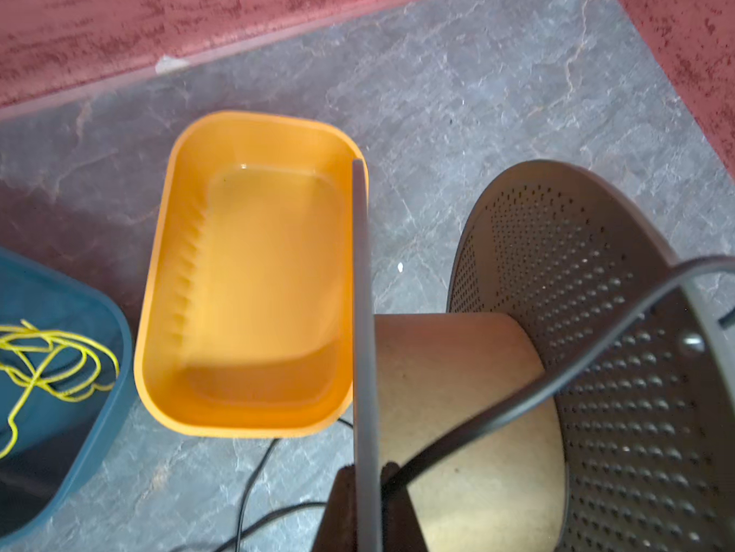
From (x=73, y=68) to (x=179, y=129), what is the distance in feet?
0.39

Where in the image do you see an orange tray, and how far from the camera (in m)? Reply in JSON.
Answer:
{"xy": [166, 268], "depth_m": 0.291}

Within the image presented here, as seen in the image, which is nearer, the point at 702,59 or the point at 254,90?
the point at 254,90

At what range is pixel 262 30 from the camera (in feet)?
1.38

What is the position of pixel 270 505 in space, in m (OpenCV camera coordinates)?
(-0.083, 0.182, 0.311)

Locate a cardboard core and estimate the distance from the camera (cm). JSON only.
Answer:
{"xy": [491, 486], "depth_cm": 10.9}

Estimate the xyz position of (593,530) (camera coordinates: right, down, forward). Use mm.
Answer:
(60, 64, 98)

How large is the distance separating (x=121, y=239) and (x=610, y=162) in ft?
1.78

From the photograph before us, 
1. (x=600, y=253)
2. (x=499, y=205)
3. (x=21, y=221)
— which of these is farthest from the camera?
(x=21, y=221)

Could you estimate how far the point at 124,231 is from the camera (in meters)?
0.34

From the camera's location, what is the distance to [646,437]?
80 mm

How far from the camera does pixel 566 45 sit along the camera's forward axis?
0.48m

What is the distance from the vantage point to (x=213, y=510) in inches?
11.97

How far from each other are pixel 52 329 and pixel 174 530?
18.9 cm

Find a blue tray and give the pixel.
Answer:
(115, 320)

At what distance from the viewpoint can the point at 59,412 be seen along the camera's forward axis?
11.82 inches

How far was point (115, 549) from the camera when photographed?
0.947 ft

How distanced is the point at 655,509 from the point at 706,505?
1.3 cm

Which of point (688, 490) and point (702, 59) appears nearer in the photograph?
point (688, 490)

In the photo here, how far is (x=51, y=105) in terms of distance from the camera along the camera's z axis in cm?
36.3
